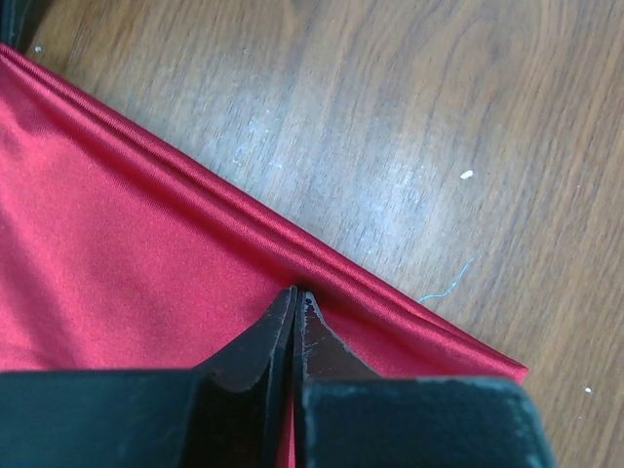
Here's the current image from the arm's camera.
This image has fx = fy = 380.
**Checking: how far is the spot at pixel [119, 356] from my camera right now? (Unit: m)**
0.147 m

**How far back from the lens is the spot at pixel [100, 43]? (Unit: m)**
0.144 m

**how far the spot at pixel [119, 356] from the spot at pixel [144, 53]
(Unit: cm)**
11.8 cm

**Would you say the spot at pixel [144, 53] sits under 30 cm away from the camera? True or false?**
true

